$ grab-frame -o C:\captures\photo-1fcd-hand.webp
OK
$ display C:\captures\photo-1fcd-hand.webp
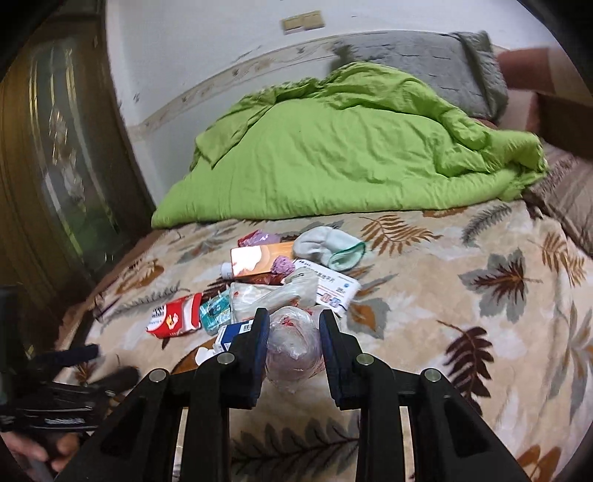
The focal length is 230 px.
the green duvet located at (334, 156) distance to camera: 542 millimetres
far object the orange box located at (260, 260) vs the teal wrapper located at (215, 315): the orange box
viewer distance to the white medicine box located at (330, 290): 286 millimetres
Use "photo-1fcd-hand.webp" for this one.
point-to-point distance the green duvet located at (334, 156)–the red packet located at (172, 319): 515 millimetres
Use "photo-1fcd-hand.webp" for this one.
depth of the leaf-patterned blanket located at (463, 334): 182 millimetres
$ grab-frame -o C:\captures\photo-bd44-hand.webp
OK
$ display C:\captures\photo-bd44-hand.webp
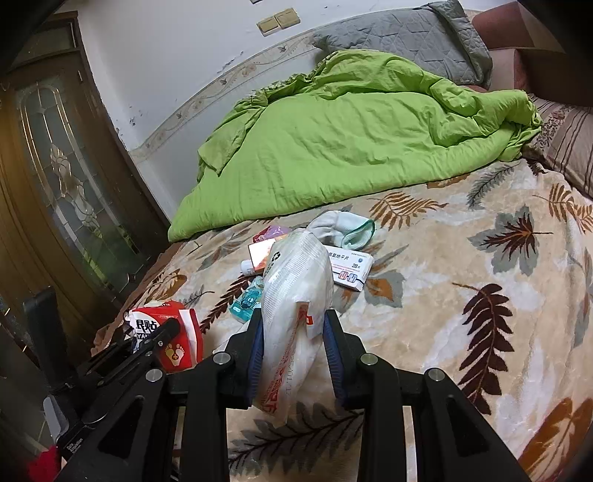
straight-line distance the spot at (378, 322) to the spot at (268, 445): 170 millimetres
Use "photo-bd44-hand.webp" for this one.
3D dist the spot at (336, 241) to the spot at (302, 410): 244 millimetres
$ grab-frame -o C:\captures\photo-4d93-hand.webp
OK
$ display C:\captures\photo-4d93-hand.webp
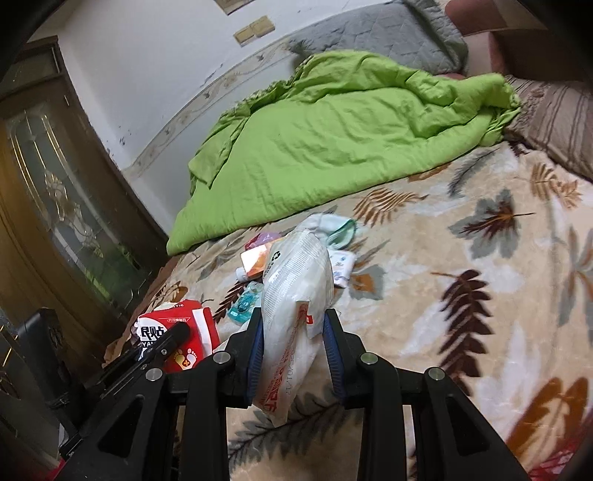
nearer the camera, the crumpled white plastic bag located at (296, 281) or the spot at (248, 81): the crumpled white plastic bag located at (296, 281)
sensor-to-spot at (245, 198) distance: 637 millimetres
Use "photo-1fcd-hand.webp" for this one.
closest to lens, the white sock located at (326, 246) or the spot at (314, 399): the spot at (314, 399)
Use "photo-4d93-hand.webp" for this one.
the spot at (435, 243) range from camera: 264 millimetres
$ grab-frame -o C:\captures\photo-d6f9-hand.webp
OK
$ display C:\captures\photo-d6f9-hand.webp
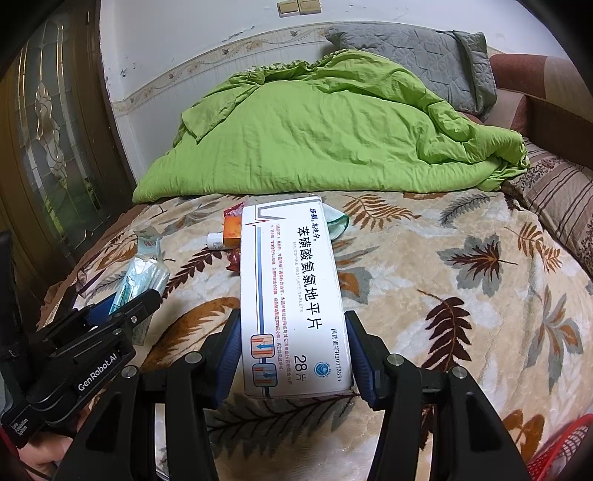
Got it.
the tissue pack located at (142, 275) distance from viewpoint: 164 millimetres
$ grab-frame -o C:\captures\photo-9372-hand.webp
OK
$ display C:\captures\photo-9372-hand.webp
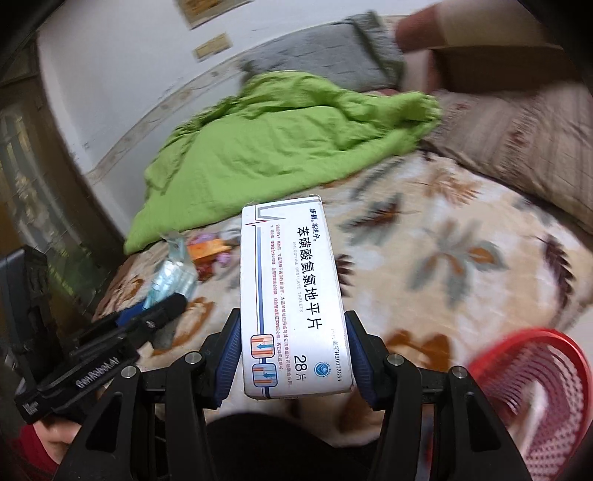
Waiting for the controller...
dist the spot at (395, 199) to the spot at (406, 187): 51 millimetres
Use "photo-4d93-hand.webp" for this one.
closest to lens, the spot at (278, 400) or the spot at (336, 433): the spot at (278, 400)
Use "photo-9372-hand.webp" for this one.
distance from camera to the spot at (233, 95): 820 millimetres
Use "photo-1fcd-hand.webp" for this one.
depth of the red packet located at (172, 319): 290 millimetres
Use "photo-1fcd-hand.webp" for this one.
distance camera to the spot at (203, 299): 355 millimetres
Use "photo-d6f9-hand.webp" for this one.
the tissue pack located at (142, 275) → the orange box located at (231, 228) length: 197 millimetres
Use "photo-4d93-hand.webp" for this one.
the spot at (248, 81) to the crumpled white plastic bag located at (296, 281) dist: 997 millimetres
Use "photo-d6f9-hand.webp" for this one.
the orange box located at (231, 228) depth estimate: 349 millimetres
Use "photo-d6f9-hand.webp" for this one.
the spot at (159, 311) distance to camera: 282 millimetres
